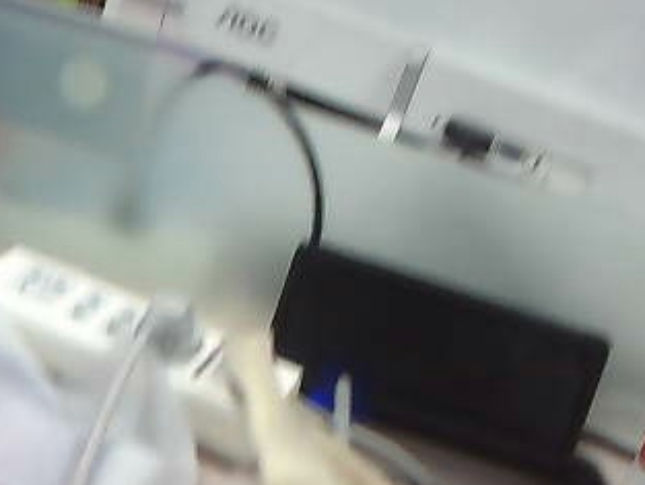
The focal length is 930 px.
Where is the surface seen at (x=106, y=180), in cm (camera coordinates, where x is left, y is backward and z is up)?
(15.5, -66.2, 4.4)

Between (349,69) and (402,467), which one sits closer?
(402,467)

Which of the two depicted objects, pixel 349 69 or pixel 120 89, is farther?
pixel 349 69

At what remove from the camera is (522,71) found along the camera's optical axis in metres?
0.809

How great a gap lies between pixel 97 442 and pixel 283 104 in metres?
0.295

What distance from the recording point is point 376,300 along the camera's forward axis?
645 millimetres

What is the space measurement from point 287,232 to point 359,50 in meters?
0.236

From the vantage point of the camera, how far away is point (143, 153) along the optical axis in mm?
655

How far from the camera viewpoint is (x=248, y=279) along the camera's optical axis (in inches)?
27.16

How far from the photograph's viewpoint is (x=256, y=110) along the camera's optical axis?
0.644 metres

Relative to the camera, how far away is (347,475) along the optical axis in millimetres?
378

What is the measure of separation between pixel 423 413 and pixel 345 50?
1.128 ft

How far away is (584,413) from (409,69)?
1.076 feet

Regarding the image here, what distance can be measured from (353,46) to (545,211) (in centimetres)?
26.0

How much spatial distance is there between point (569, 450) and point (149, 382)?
32.7cm

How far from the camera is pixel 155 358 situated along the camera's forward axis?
0.502 m

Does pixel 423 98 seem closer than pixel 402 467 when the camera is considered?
No

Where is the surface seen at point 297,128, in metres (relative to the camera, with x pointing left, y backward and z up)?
(0.017, -0.646, 0.079)

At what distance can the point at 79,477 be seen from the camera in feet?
1.317

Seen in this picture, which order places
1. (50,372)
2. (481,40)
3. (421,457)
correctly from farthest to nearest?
(481,40), (421,457), (50,372)

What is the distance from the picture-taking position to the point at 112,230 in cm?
67.6

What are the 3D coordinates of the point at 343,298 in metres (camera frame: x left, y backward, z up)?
(-0.014, -0.643, -0.038)

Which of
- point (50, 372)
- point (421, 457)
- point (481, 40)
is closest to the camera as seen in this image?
point (50, 372)
